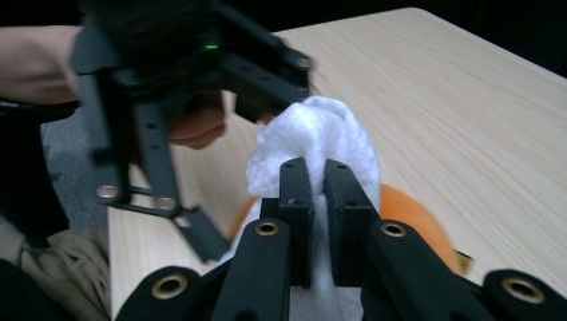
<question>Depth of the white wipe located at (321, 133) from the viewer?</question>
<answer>0.108 m.</answer>
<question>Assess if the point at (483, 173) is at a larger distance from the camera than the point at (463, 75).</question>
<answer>No.</answer>
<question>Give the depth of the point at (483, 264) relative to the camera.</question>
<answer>0.225 m.</answer>
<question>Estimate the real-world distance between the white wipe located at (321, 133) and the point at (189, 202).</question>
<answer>0.192 m.</answer>
